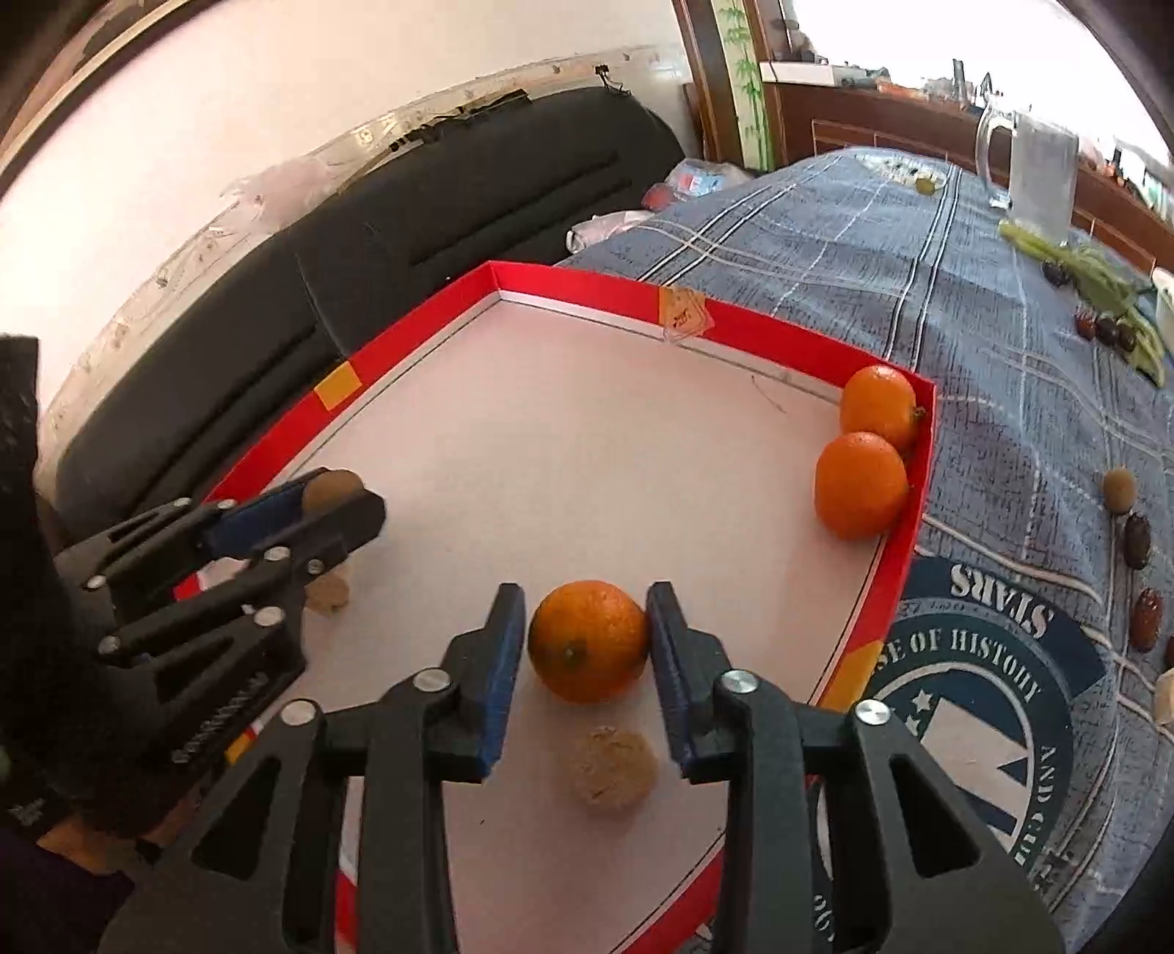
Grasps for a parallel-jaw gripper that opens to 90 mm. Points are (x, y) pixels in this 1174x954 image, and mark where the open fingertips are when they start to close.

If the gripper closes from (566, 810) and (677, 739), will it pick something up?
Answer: Yes

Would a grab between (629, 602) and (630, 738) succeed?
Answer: No

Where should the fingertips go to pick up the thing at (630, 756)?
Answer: [[596, 840], [638, 696]]

